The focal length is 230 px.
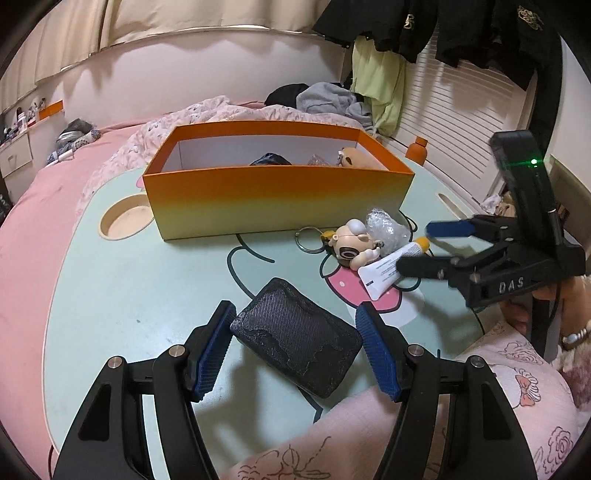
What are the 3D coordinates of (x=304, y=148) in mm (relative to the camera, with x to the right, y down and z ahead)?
(13, -129, 276)

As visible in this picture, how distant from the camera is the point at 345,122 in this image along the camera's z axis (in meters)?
0.961

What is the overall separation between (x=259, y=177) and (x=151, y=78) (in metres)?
1.383

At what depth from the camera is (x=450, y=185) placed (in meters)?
0.681

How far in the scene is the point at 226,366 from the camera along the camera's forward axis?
12.1 centimetres

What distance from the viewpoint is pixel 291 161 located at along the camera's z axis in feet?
0.936

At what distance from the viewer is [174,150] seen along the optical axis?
212mm

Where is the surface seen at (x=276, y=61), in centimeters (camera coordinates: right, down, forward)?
(-10.6, -110.4, 100.3)

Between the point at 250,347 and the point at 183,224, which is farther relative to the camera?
the point at 183,224

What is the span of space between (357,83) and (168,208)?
115.1cm

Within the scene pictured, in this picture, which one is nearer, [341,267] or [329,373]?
[329,373]

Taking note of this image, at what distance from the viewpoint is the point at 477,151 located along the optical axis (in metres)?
0.534

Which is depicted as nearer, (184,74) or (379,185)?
(379,185)

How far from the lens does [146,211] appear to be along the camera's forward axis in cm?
22.0

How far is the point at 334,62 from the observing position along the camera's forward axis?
107.4 centimetres

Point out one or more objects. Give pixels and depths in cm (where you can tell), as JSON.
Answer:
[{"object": "black textured case", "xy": [296, 342], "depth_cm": 8.9}, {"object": "orange bottle", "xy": [417, 148], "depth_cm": 62.2}, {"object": "small doll", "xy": [351, 246], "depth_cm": 17.4}, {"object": "yellow cap", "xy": [423, 243], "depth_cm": 19.7}, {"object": "bubble-wrap packet", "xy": [384, 229], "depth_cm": 19.0}, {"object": "key ring", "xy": [308, 240]}]

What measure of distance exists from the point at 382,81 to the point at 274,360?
1092 mm

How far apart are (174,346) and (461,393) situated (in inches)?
4.10
